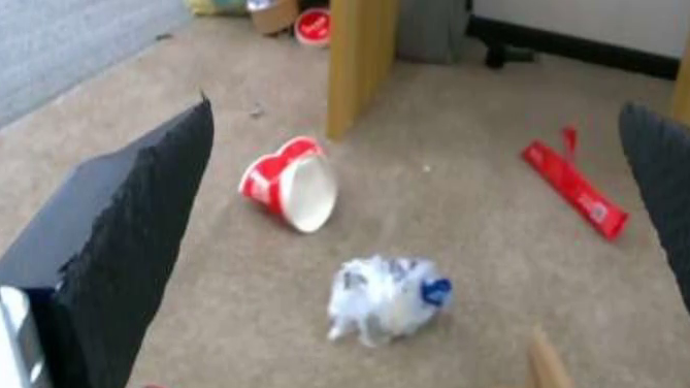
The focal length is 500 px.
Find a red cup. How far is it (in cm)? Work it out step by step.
Pixel: (292, 182)
Edge pixels: (263, 157), (335, 203)
Size in the image = √((335 - 263)² + (203 - 157)²) = 85 px
True size ≈ 12.7 cm
Distance from the camera = focal length × true size / size in the image = 500 × 12.7 / 85 = 74.7 cm
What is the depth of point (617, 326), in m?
0.665
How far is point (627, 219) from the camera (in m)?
0.845
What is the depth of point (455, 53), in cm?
130.4
